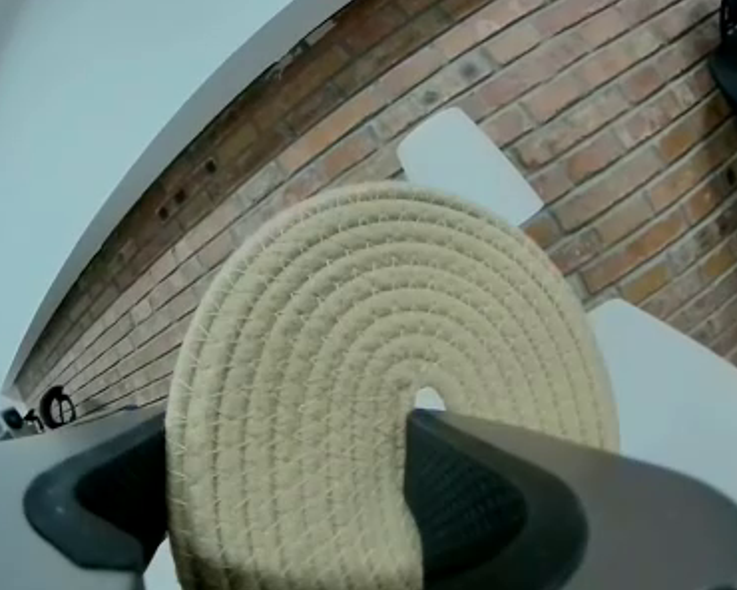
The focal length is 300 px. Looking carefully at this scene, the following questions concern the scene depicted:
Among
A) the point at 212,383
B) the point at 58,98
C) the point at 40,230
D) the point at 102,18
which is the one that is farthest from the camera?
the point at 40,230

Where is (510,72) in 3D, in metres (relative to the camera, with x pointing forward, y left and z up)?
(0.442, -0.269, 0.372)

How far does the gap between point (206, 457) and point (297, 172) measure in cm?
57.0

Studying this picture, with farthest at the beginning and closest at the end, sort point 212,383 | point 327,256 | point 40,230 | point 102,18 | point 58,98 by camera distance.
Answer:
1. point 40,230
2. point 58,98
3. point 102,18
4. point 327,256
5. point 212,383

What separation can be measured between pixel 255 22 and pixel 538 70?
0.492 meters

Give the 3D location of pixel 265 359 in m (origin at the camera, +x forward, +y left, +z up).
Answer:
(0.081, 0.028, -0.019)

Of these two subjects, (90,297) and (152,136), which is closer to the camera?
(152,136)

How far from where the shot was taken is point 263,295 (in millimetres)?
82

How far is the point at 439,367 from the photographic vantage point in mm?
104

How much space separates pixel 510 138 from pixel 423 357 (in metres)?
0.519

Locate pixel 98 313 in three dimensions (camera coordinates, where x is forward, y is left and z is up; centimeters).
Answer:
(77.8, 92.1, -8.9)

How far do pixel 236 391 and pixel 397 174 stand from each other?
0.515 metres

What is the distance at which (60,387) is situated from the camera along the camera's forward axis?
2.607 feet

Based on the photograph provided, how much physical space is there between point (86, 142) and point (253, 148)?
45.3 centimetres

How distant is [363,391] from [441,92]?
55.3 centimetres

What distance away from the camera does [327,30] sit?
18.35 inches

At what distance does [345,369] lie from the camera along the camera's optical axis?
9.5 centimetres

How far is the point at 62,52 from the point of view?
418 mm

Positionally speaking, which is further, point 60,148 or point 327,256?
point 60,148

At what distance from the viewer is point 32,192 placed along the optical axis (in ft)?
1.830

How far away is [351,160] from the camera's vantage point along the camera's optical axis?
528mm

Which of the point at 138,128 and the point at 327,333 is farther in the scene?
the point at 138,128

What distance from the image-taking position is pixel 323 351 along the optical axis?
0.092 meters
